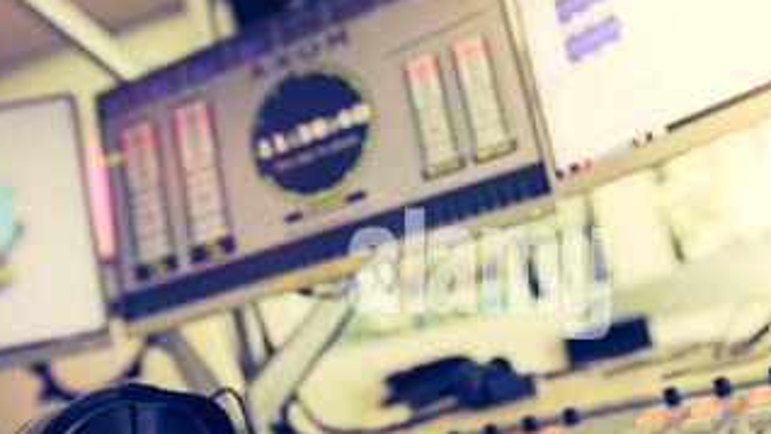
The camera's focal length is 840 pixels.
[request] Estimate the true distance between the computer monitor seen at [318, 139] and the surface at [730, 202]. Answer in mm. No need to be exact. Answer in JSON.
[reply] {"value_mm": 521}
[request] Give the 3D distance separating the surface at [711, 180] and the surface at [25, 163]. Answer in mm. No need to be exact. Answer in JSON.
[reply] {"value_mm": 787}
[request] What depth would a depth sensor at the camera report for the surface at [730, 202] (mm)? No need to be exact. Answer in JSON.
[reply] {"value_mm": 1041}
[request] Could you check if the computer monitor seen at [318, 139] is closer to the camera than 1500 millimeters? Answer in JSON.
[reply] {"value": true}
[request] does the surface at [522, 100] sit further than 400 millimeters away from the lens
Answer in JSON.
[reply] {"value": true}
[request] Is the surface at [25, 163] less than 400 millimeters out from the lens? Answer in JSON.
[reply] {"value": false}
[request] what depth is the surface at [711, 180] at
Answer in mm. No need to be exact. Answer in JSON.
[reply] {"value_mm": 1050}
